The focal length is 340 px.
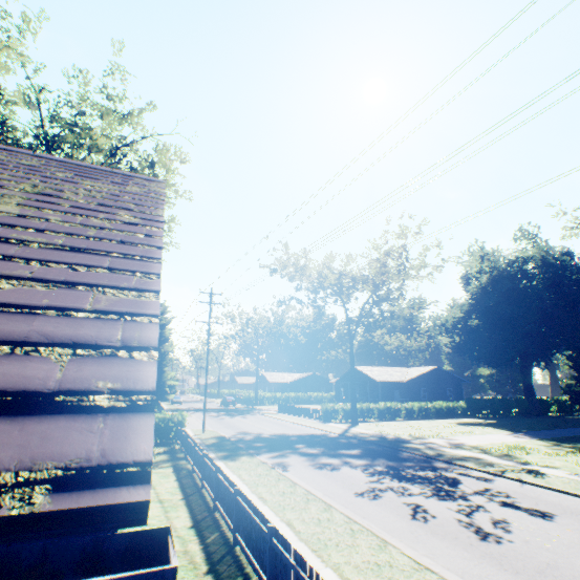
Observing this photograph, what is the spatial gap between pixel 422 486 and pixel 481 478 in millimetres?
3285

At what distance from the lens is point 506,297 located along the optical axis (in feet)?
143

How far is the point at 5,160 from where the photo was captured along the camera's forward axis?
501 centimetres

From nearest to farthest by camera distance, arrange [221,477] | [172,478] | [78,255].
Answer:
[78,255] < [221,477] < [172,478]

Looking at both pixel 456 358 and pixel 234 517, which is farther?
pixel 456 358

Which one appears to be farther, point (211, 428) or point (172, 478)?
point (211, 428)

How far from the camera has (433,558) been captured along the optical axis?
7480 millimetres

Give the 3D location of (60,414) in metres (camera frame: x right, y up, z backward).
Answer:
(-0.86, -0.47, -1.21)

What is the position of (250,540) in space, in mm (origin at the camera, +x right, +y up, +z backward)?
(-877, -5499, -7062)

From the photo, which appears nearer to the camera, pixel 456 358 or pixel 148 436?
pixel 148 436

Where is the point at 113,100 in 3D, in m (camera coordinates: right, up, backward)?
(-11.88, 12.68, -22.92)

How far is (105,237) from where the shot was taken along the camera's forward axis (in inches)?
121

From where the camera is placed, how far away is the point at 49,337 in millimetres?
1595

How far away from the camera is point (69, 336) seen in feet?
5.39

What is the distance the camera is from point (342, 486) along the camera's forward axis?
12850 mm

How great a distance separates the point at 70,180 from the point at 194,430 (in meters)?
26.4

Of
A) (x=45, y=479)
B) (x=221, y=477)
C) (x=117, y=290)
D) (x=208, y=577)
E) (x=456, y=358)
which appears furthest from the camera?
(x=456, y=358)

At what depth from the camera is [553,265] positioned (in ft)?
143

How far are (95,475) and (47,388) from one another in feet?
1.59

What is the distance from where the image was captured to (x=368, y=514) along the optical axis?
32.9 feet

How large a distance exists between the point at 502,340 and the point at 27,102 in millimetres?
52501

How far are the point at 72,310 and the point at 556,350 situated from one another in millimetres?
53257

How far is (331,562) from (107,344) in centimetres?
796
